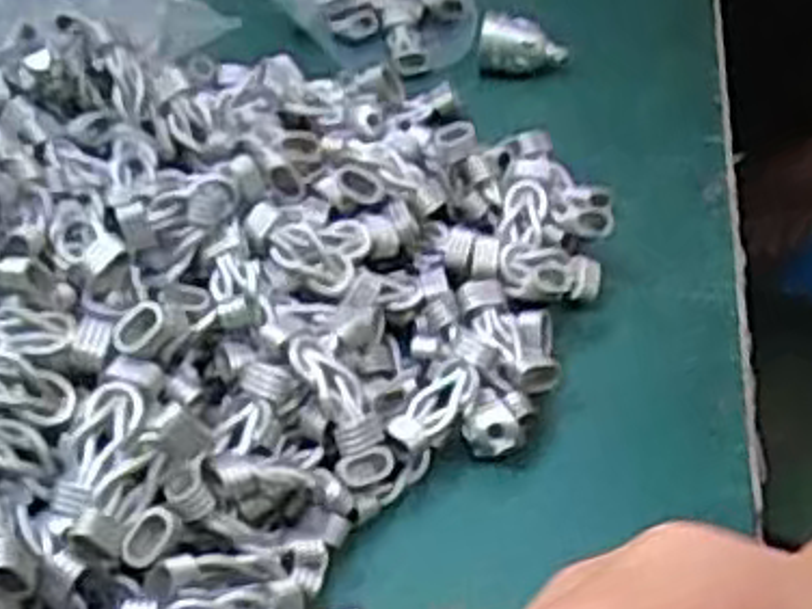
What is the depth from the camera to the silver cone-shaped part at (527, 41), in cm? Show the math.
Opposite edges: (476, 50), (568, 50)
Actual size across the view ≈ 3.8 cm
Size in pixels = 568 - 476 = 92 px
Focal length ≈ 1230 px
Distance from the camera = focal length · actual size / size in pixels = 1230 · 3.8 / 92 = 50.8 cm
